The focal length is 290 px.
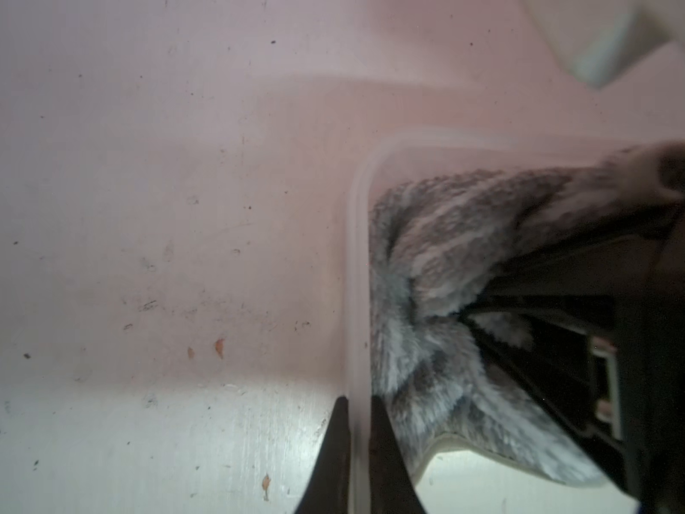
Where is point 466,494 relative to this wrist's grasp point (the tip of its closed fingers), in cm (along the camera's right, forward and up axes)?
(5.8, 4.8, -6.3)

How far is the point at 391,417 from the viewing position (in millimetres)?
116

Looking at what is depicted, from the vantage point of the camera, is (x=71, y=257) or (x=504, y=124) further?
(x=504, y=124)

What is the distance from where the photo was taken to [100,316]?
128mm

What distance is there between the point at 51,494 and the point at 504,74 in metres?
0.276

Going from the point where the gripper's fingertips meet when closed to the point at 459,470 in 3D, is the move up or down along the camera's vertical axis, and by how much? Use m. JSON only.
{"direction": "down", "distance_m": 0.051}

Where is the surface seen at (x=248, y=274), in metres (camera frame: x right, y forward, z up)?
(-0.043, 0.134, -0.007)

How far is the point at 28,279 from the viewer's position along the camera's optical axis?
125 mm

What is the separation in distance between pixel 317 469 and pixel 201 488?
0.099m

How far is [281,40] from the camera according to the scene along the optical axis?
5.41 inches

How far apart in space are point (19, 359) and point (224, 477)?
0.096 m

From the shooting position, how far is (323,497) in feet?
0.196

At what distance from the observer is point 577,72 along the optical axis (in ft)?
0.200

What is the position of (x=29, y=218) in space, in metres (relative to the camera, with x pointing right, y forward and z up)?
(-0.130, 0.125, 0.015)

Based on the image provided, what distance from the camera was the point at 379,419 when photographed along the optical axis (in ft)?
0.270

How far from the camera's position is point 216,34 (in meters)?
0.135

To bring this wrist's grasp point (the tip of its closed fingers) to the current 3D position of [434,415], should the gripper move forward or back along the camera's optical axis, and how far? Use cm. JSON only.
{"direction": "forward", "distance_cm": 2.2}

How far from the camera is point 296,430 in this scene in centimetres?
13.6

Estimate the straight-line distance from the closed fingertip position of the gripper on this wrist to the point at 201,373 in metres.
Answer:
0.076

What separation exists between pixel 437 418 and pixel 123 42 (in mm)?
204

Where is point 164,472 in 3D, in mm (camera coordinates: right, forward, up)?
(-77, 129, -87)

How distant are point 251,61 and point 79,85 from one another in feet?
0.241

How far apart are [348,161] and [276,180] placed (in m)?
0.035

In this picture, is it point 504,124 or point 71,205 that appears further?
point 504,124
